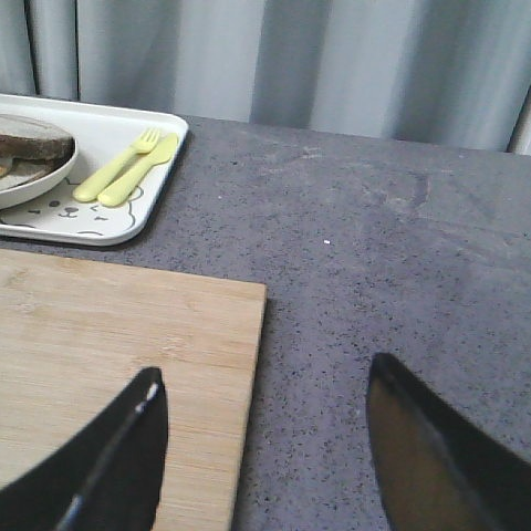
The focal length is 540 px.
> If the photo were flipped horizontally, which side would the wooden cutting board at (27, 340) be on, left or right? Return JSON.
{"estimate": "right"}
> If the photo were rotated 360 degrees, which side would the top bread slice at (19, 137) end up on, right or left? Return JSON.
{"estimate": "left"}
